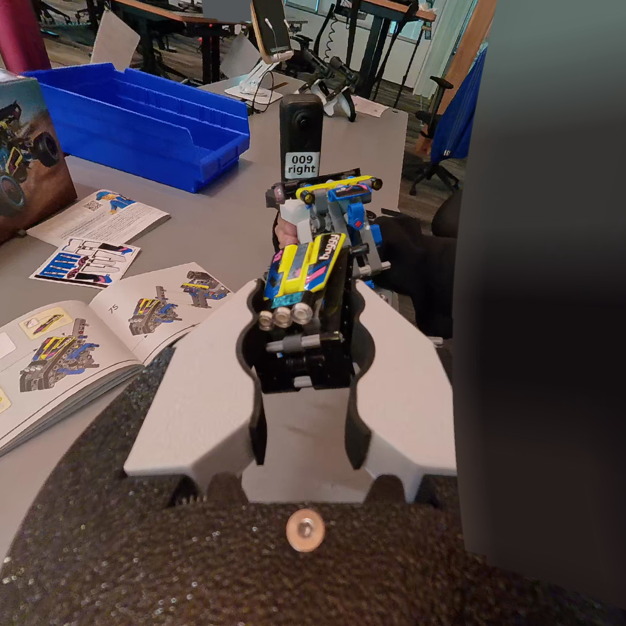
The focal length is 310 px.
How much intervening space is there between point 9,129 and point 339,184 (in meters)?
0.38

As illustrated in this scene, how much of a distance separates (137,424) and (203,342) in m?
0.03

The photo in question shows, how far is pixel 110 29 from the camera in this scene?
2.51 m

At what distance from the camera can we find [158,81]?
1.975 feet

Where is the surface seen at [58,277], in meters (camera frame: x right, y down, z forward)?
(-0.280, -0.039, 0.338)

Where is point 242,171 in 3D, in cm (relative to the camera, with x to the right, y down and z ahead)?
(-14.3, -28.4, 62.5)

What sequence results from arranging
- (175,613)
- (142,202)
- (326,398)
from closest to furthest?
(175,613), (326,398), (142,202)

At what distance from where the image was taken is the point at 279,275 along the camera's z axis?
137 millimetres

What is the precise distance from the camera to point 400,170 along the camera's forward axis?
36.20 inches

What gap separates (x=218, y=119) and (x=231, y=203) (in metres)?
0.22

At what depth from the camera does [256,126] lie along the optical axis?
0.91 m

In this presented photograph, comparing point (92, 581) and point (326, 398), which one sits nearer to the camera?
point (92, 581)

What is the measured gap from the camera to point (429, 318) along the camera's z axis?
0.42 meters

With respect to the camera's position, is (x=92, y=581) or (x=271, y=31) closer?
(x=92, y=581)

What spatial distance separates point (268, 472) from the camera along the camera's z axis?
0.808 ft

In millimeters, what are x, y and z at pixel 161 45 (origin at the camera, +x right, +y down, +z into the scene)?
(-1637, -2889, 3370)

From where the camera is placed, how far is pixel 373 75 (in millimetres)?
2644

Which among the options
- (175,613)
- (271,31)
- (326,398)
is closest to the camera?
(175,613)

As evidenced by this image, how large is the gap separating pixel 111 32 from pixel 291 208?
3.53m

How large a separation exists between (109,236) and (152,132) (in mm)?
182

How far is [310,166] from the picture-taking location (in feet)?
1.21

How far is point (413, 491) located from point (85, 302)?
1.211 feet

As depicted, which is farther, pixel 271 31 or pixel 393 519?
pixel 271 31
